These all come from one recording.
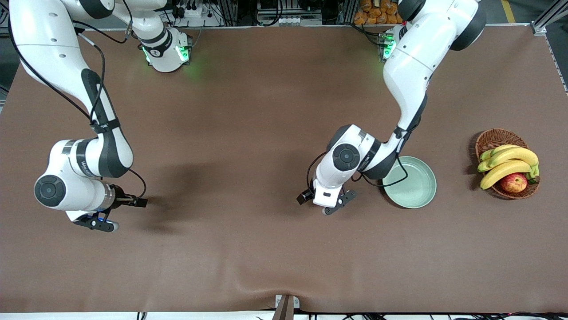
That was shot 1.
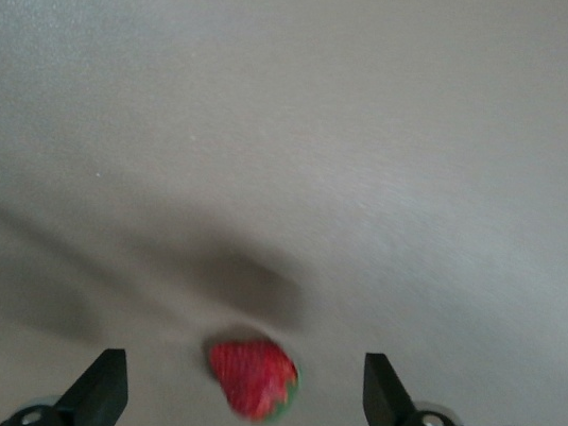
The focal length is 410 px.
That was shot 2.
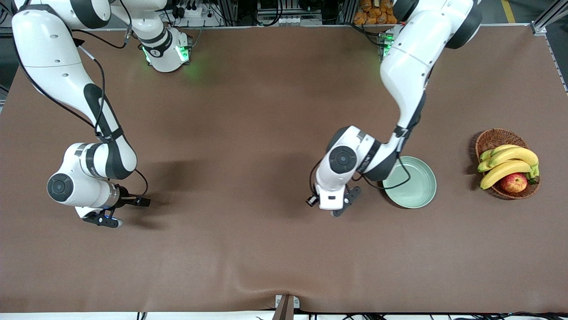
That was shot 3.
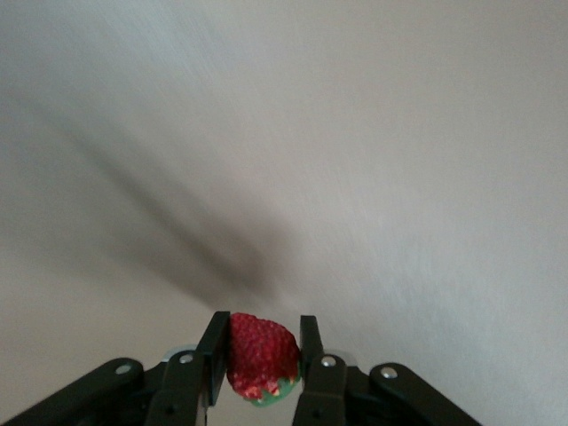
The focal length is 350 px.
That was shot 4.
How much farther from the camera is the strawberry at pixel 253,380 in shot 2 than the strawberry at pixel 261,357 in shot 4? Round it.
4 cm
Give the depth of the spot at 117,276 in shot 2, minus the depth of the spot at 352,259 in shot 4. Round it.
-3 cm
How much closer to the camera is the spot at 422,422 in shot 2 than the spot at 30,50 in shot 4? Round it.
6 cm
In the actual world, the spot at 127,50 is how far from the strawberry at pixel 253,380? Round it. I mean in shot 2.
14 cm
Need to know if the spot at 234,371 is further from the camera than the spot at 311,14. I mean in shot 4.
no
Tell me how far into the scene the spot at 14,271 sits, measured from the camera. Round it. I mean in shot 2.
16 cm
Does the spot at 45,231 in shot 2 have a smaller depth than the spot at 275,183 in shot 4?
yes
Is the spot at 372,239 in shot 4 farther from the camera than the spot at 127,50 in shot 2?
yes
